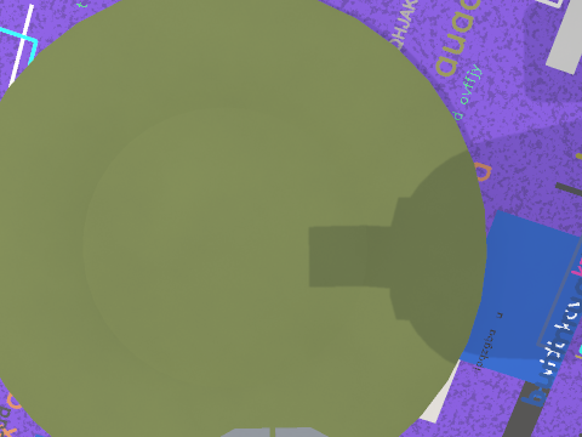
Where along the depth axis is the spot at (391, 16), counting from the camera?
About 220mm.
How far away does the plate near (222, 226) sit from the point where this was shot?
About 224mm.
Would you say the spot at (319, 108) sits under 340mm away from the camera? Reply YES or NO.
YES.
